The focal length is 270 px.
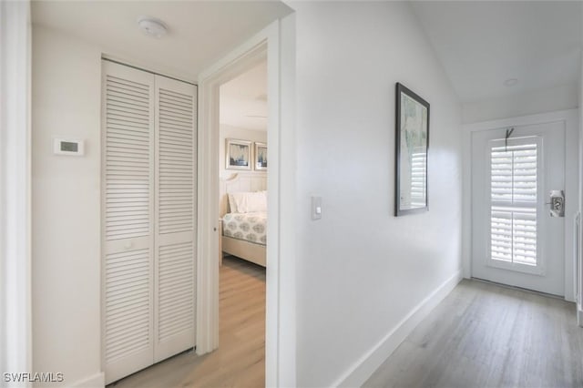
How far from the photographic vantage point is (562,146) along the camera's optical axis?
9.29ft

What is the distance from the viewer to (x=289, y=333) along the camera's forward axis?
1259 millimetres

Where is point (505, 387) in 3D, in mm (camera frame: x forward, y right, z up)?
(1605, 1285, -1165)

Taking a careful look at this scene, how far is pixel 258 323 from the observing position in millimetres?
2381

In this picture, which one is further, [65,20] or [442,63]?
[442,63]

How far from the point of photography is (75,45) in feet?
4.69

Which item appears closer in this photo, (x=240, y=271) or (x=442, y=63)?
(x=442, y=63)

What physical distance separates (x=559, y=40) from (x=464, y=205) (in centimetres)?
188

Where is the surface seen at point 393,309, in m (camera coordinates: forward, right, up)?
(2.01, 0.77, -0.87)

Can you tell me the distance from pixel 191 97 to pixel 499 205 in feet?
11.8

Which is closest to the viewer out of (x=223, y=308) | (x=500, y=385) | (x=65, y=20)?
(x=65, y=20)

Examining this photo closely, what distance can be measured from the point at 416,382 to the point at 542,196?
2648mm

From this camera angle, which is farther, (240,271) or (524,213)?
(240,271)

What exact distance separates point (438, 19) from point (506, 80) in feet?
4.05

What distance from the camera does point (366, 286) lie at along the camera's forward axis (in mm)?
1707

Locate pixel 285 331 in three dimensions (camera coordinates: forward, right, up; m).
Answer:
(1.27, -0.03, -0.66)

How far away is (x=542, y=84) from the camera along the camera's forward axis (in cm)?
284

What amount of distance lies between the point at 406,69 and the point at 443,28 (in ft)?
2.25

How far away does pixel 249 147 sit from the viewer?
541 cm

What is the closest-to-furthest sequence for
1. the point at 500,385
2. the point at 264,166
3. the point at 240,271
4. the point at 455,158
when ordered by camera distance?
the point at 500,385
the point at 455,158
the point at 240,271
the point at 264,166

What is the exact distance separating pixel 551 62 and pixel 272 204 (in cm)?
311

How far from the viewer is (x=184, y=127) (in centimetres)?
191

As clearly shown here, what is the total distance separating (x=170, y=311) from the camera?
1.87m
